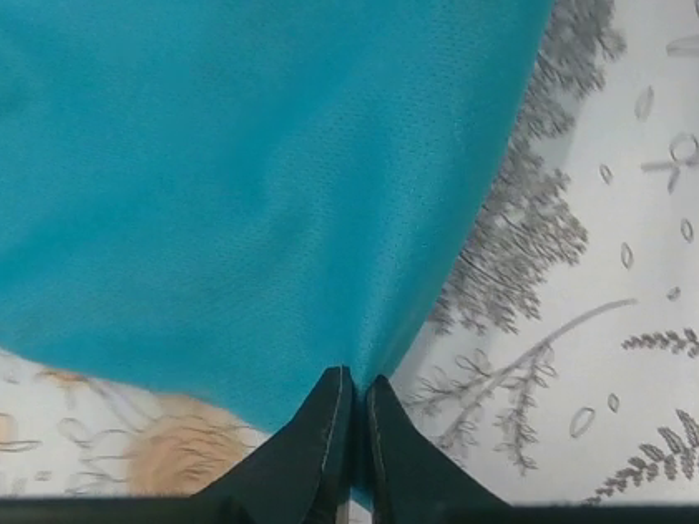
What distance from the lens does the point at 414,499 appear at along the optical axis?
75mm

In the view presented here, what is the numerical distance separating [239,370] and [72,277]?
2.17 inches

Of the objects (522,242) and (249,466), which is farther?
(522,242)

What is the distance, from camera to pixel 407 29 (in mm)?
159

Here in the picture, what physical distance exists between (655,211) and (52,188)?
0.163 m

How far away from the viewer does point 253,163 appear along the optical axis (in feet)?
0.580

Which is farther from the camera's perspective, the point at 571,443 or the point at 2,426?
the point at 2,426

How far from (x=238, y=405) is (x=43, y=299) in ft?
0.207

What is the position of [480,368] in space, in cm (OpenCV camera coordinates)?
(3.4, 2.8, 16.9)

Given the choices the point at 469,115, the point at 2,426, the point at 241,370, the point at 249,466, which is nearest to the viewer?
the point at 249,466

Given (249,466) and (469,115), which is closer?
(249,466)

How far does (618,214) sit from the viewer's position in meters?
0.163

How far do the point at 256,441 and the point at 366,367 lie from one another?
0.164 ft

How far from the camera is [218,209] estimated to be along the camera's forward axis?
17.8 centimetres

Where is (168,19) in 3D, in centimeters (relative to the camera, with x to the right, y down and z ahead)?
(-4.9, -6.6, 18.2)

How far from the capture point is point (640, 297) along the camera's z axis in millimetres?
161

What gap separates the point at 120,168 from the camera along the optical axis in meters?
0.184

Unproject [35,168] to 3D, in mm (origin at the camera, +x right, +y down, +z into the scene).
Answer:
(-90, -27, 189)

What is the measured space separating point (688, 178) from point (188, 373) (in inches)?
5.50

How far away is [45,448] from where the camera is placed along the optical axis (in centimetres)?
19.4

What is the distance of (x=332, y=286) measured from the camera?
16.5 cm

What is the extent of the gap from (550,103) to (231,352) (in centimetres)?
10.5

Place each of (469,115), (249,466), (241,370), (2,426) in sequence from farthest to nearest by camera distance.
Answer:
(2,426), (241,370), (469,115), (249,466)
